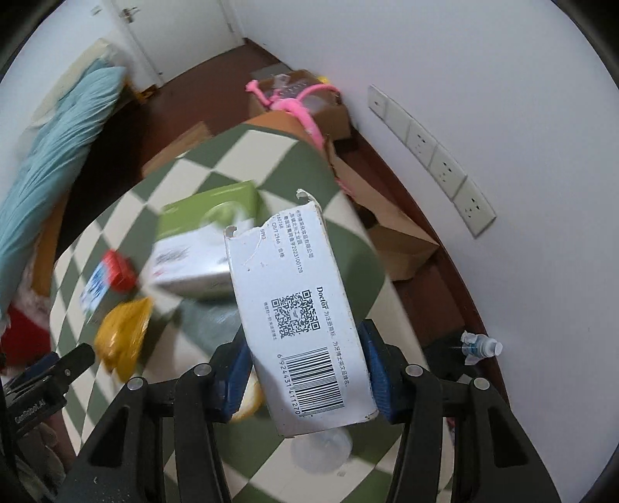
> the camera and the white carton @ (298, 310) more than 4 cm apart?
Yes
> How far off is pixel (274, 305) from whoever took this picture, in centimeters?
Roughly 9.6 cm
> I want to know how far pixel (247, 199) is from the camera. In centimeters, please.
Roughly 19.9 cm
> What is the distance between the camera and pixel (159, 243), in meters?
Roughly 0.195 m
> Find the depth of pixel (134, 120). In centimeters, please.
Roughly 132.7 cm
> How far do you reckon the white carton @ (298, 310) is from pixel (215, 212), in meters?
Roughly 0.141 m
